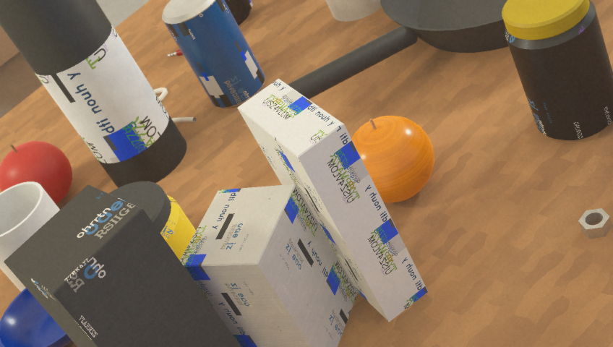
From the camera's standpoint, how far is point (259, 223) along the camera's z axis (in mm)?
654

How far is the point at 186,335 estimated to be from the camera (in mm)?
640

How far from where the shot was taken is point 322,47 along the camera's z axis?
1.049m

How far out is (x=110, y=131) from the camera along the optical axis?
940 mm

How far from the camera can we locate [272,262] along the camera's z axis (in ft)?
2.095

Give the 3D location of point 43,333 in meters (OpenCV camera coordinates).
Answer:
(-0.238, 0.145, 0.862)

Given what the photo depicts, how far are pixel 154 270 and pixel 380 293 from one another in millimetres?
171

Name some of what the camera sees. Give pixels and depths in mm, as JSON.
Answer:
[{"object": "nut", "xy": [594, 218], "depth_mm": 690}, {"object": "box", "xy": [335, 194], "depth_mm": 633}]

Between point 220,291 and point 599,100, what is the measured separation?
1.081 ft

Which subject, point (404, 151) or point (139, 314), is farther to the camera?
point (404, 151)

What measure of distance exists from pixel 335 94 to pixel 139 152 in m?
0.207

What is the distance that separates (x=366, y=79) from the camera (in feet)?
3.160

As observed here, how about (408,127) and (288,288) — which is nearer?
(288,288)

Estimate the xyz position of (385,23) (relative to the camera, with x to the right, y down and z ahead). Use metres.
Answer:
(0.086, -0.163, 1.031)

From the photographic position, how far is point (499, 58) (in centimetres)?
89.6

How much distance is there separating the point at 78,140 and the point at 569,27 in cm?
63.1

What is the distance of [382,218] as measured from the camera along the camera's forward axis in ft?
2.167
